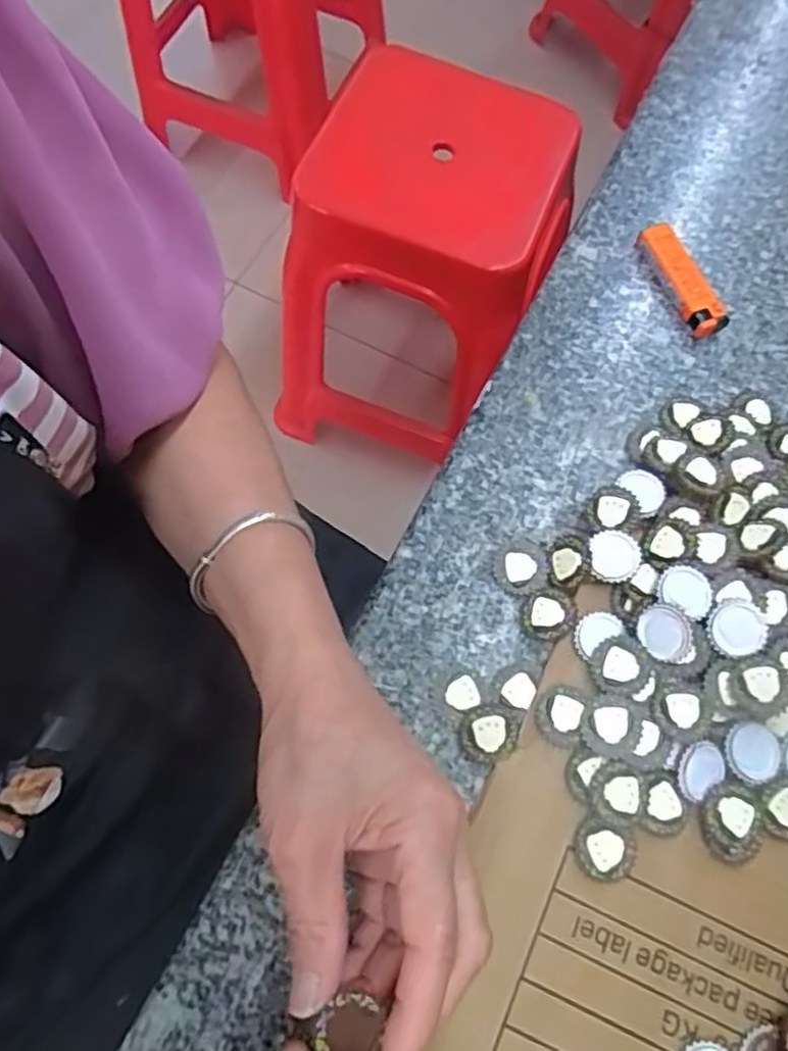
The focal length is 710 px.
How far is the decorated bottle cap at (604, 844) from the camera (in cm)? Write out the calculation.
Edges: (601, 816), (601, 881)
Physical size ~ 2.9 cm
Size in the image = 881 - 816 = 65 px
Depth = focal length * physical size / size in the image = 710 * 2.9 / 65 = 31.7 cm
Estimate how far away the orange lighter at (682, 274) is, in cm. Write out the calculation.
Edges: (648, 226), (716, 333)
Physical size ~ 8.0 cm
Size in the image = sqrt((716 - 648)**2 + (333 - 226)**2) = 127 px
Depth = focal length * physical size / size in the image = 710 * 8.0 / 127 = 44.7 cm
